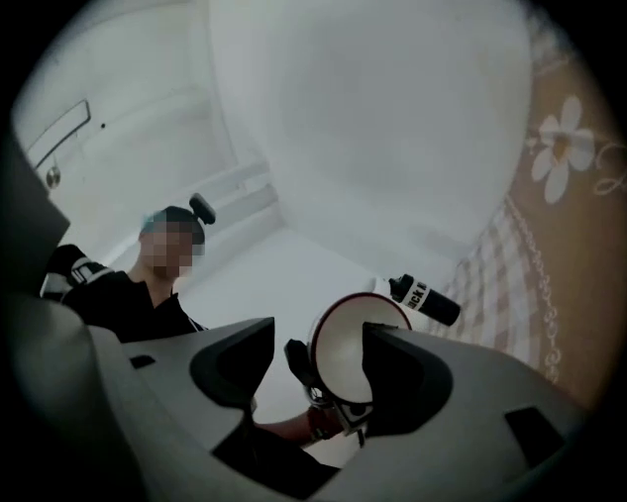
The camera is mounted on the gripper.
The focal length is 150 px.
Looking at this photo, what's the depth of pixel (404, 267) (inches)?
23.8 inches
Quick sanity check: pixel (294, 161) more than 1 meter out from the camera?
Nope
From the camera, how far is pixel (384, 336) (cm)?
6.7 centimeters
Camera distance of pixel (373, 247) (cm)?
66.9 centimeters
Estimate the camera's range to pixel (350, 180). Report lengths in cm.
55.3 centimeters
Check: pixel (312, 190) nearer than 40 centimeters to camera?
Nope
